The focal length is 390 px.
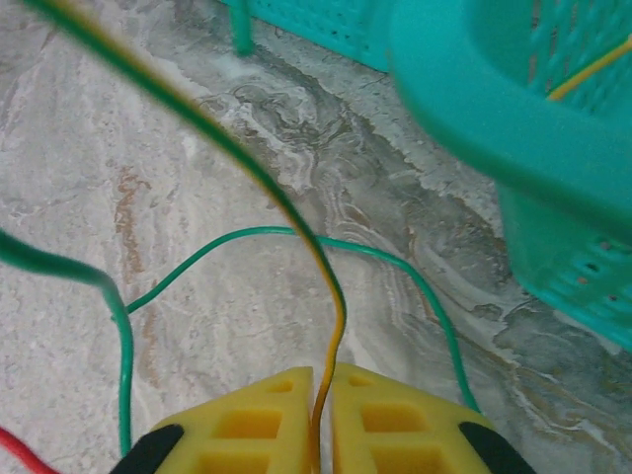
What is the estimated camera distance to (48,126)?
0.815ft

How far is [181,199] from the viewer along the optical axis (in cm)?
19.5

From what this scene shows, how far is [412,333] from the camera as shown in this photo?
142mm

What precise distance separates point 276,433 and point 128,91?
252 mm

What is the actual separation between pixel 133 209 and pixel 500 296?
176 mm

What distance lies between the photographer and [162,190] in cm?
20.1

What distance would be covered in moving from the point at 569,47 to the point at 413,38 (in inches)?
2.79

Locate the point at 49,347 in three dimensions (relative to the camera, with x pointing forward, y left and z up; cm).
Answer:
(16.9, 11.8, -4.8)

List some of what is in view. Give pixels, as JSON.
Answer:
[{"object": "yellow-orange cable", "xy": [296, 222]}]

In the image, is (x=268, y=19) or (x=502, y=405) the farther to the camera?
(x=268, y=19)

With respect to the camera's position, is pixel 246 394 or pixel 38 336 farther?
pixel 38 336

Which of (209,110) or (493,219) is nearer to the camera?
(493,219)

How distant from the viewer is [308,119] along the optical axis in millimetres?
205

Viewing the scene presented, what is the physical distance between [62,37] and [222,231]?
0.834ft

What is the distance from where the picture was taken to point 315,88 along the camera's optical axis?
0.708 ft

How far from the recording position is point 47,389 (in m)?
0.159

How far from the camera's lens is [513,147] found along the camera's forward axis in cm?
4.7

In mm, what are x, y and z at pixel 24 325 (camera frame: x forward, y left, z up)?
(177, 136, -41)
